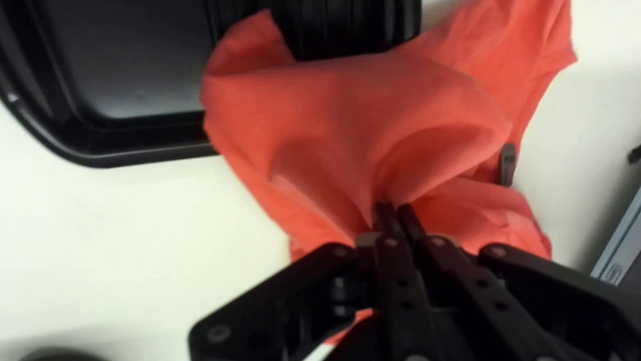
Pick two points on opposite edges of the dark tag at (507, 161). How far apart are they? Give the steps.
True size ≈ 4.1 cm
Endpoints: (505, 186), (509, 143)
Size in the image = sqrt((509 - 505)^2 + (186 - 143)^2) = 43 px
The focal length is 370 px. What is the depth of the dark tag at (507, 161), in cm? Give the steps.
Depth = focal length * true size / size in the image = 370 * 4.1 / 43 = 35.3 cm
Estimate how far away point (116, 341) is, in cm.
37.1
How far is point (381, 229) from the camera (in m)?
0.142
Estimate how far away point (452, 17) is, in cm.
24.7
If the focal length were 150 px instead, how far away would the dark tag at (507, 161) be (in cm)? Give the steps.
Depth = focal length * true size / size in the image = 150 * 4.1 / 43 = 14.3 cm
